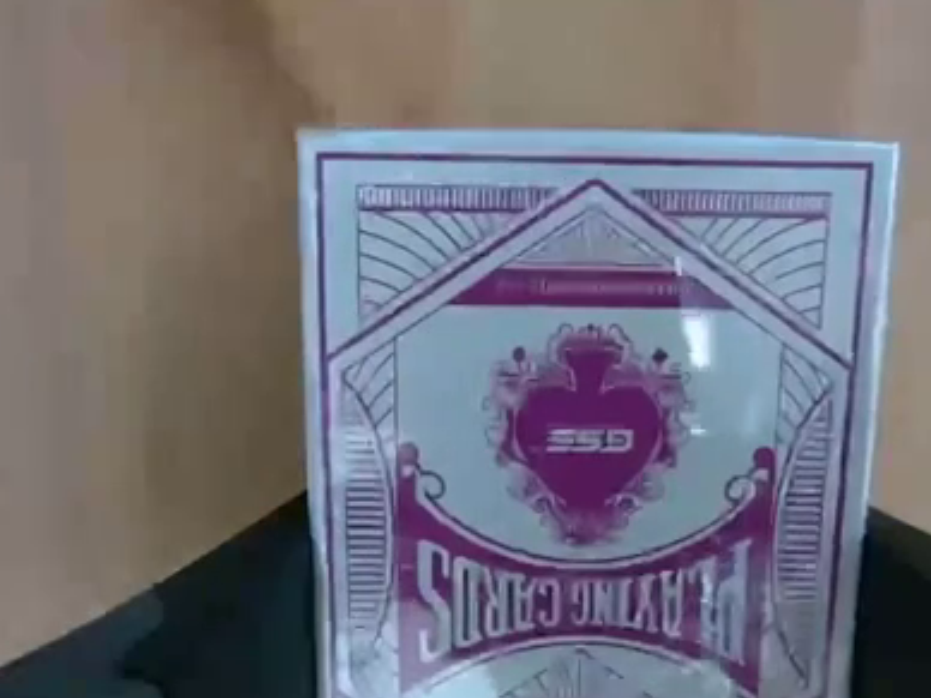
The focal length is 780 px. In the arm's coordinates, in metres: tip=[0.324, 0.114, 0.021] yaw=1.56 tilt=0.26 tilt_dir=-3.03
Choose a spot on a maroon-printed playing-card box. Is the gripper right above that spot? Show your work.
Maroon-printed playing-card box: pixel (591, 459)
Going straight down, the gripper lands at: (603, 535)
Error right in the image ≈ -0.002 m
Error up in the image ≈ 0.015 m
Image right, in the arm's axes = (cos(yaw), sin(yaw)) = (cos(1.56), sin(1.56)) = (0.011, 1.000)
Image up, in the arm's axes = (-sin(yaw), cos(yaw)) = (-1.000, 0.011)
Move = error right * image right + error up * image up = -0.002 * (0.011, 1.000) + 0.015 * (-1.000, 0.011) = (-0.015, -0.002) m
Goal = tip + move = (0.324, 0.114) + (-0.015, -0.002) = (0.309, 0.112) m
Distance to move = sqrt((-0.015)^2 + (-0.002)^2) = 0.015 m
Lined up (within 0.02 m)? 0.015 < 0.02, so yes
